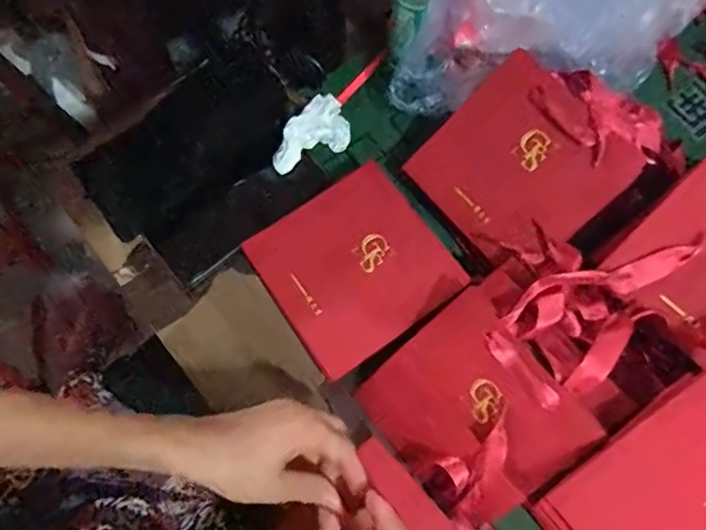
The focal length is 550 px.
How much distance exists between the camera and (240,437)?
36.9 centimetres

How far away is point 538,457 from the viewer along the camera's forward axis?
40.1cm

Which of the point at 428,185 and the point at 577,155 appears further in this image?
the point at 428,185

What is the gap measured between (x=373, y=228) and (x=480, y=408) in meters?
0.17

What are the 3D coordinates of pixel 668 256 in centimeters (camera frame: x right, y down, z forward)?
(24.0, -0.6, 42.3)

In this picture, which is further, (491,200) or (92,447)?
(491,200)

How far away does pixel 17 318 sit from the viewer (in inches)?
37.05

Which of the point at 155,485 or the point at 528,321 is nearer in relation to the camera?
the point at 528,321

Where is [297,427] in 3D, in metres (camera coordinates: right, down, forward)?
(-0.039, 0.113, 0.385)

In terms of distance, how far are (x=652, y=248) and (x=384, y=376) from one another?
234 millimetres

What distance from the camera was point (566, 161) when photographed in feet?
1.48

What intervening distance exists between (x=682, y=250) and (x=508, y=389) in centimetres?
16.6

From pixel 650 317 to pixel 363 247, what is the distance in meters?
0.23

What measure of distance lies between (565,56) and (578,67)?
1.4cm

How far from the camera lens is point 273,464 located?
1.220 feet

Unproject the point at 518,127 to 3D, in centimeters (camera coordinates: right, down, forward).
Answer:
(13.8, -11.5, 46.5)

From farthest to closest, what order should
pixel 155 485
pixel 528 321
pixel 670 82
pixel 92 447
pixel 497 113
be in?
pixel 670 82, pixel 155 485, pixel 497 113, pixel 528 321, pixel 92 447

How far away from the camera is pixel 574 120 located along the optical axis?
0.45 metres

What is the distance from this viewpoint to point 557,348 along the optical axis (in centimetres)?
41.3

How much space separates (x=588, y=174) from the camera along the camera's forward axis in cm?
44.3

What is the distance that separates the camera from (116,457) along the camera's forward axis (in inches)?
13.75

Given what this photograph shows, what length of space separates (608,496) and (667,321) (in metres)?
0.14

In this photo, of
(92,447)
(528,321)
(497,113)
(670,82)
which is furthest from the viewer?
(670,82)
